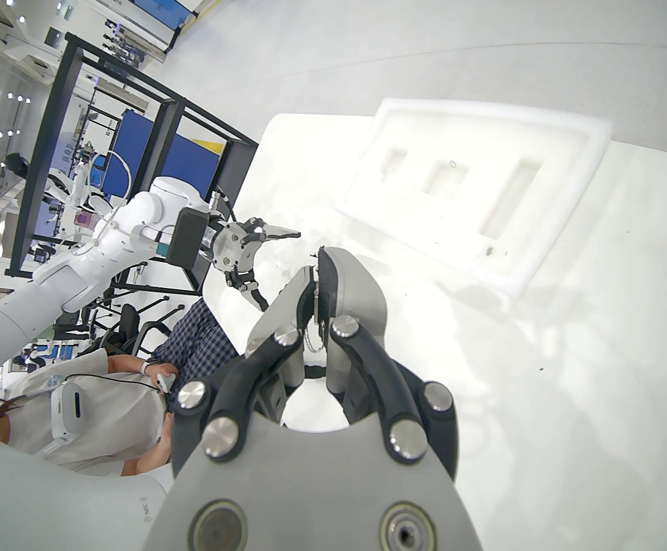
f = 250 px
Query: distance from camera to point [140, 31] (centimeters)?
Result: 438.9 centimeters
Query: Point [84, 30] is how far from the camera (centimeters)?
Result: 391.1 centimeters
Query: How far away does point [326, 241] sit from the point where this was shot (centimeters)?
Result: 49.1 centimeters
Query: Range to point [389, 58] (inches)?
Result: 48.7 inches
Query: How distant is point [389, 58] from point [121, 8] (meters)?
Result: 6.287 meters
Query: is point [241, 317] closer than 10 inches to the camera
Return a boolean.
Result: false
